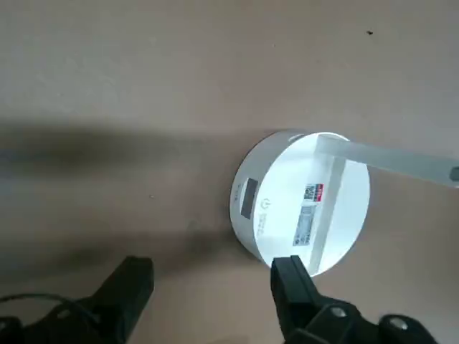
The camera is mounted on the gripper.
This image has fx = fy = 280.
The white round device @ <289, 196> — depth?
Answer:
20.0 cm
